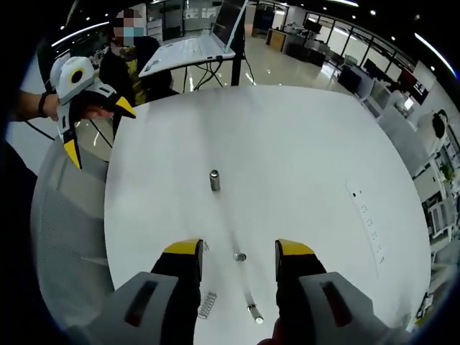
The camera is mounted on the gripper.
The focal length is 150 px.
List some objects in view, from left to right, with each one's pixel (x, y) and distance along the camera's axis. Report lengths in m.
- small metal cylinder: [213, 175], 0.235 m
- small metal cylinder: [238, 256], 0.177 m

